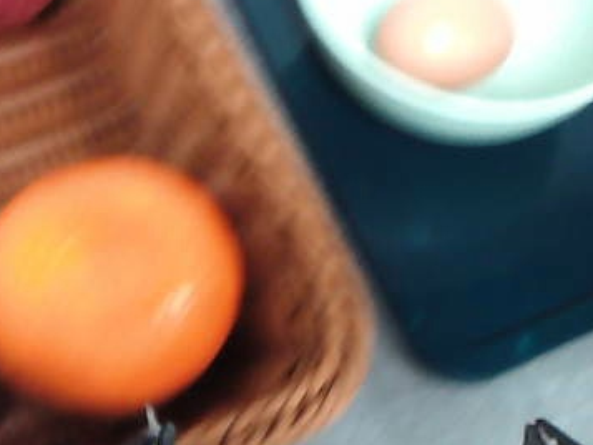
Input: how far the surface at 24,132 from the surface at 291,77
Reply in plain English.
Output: Straight-line distance, the surface at 24,132 to the surface at 291,77: 107 mm.
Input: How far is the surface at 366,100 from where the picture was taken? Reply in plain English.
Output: The surface at 366,100 has a depth from the camera of 312 mm.
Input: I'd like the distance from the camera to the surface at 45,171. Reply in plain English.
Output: Measured from the camera, the surface at 45,171 is 293 mm away.
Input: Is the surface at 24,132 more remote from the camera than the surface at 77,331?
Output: Yes
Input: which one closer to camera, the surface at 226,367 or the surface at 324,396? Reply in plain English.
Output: The surface at 226,367 and the surface at 324,396 differ in depth, and the closer of them is the surface at 324,396.
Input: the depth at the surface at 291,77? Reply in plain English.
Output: The estimated depth of the surface at 291,77 from the camera is 323 mm.
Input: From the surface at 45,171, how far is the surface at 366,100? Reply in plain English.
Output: A straight line from the surface at 45,171 to the surface at 366,100 would be 128 mm long.
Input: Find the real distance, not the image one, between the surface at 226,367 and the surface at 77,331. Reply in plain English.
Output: The segment joining the surface at 226,367 and the surface at 77,331 has a length of 61 mm.
